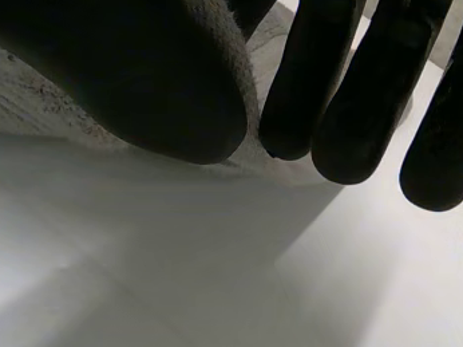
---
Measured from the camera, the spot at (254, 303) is 18 centimeters away.
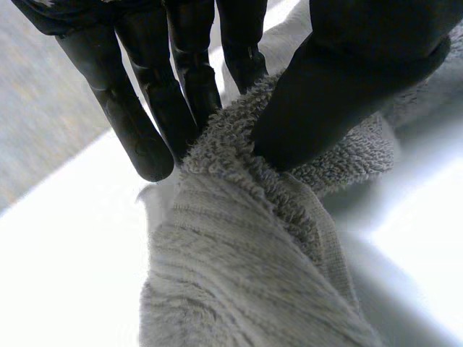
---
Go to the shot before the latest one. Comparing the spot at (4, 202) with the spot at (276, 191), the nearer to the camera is the spot at (4, 202).
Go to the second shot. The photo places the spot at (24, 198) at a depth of 56 centimeters.
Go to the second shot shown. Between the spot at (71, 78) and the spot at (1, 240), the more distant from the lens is the spot at (71, 78).
